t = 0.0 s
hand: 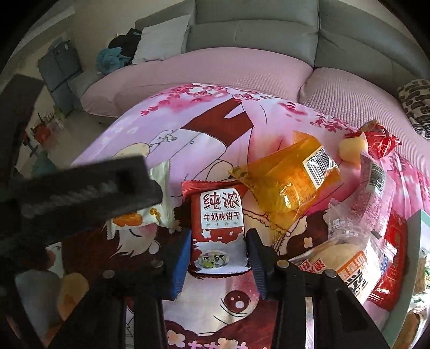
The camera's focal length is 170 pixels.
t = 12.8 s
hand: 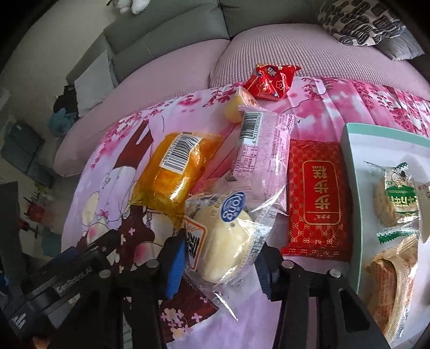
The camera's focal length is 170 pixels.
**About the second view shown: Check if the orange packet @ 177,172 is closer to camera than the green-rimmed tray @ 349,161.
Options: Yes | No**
No

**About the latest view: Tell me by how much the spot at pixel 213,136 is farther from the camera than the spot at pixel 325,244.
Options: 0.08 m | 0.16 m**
0.08 m

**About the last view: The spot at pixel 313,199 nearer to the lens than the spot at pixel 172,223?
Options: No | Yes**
Yes

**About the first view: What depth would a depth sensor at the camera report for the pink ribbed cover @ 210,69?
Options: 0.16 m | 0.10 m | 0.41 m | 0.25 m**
0.41 m

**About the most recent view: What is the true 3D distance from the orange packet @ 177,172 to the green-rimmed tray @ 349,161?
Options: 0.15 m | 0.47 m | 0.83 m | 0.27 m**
0.15 m

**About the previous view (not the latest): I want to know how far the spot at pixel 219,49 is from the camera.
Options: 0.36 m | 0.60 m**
0.60 m

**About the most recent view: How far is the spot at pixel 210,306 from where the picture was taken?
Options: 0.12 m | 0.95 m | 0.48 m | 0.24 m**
0.12 m

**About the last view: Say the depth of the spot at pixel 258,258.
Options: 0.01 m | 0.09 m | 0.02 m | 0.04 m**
0.09 m

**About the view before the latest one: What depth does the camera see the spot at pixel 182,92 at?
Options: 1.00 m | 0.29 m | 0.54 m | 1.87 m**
0.29 m

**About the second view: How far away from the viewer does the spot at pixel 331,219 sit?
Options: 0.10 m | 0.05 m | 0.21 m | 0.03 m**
0.10 m

